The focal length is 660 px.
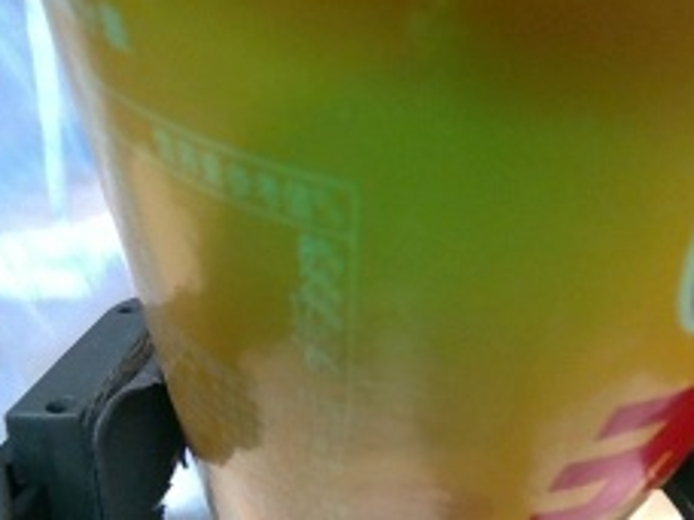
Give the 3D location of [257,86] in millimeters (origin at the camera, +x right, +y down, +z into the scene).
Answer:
(-5, -10, 38)

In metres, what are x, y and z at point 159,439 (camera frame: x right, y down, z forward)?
(-0.024, 0.023, 0.083)

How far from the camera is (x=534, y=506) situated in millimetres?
62

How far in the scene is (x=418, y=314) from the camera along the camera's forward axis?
46 millimetres

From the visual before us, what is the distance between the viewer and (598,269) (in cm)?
4.2

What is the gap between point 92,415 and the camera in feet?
0.233

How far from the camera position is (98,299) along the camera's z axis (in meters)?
0.409

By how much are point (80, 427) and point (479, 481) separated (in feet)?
0.138

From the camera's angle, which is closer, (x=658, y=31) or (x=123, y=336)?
(x=658, y=31)

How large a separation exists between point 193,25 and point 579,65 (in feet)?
0.069

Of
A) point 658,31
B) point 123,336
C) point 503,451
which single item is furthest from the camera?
point 123,336

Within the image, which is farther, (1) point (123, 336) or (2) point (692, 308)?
(1) point (123, 336)

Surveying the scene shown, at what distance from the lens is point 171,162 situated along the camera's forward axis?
0.148 ft

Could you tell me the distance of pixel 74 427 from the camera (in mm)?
70

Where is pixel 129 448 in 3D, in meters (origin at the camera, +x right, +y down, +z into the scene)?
(-0.026, 0.022, 0.077)

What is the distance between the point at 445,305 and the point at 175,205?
21mm

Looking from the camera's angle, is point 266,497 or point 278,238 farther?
point 266,497

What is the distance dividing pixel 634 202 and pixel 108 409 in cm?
5.9

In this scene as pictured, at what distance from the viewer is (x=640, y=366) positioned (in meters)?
0.050

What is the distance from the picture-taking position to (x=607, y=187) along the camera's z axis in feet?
0.127

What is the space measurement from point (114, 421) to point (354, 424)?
3.3 centimetres

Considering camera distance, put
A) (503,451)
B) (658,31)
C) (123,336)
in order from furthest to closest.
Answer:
1. (123,336)
2. (503,451)
3. (658,31)

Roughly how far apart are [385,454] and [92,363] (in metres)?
0.043
